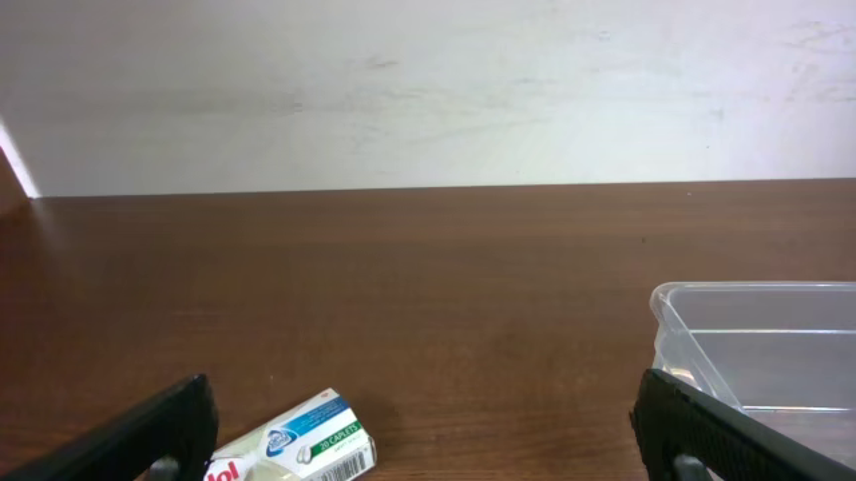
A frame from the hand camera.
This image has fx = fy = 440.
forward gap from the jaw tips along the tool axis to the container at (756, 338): 5.5 in.
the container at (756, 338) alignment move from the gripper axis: 7.9 in to the right, then 3.8 in down.
